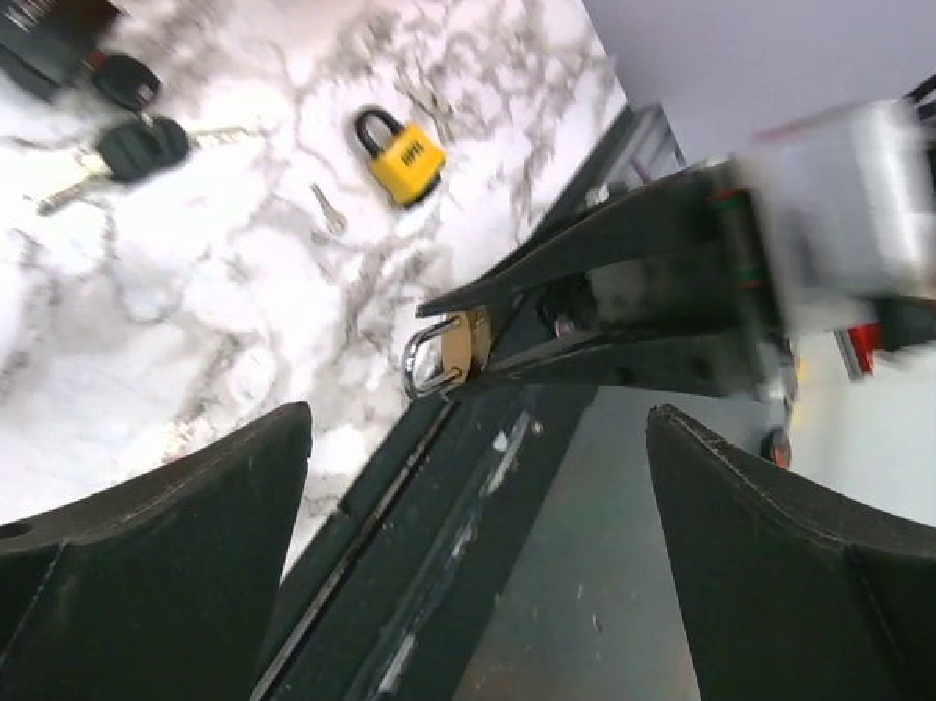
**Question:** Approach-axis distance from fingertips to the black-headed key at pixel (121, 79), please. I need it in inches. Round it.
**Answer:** 8 in

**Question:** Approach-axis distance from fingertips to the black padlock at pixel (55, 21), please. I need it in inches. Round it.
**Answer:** 8 in

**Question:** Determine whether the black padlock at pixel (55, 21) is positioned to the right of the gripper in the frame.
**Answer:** nope

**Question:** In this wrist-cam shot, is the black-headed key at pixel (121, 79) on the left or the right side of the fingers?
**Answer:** left

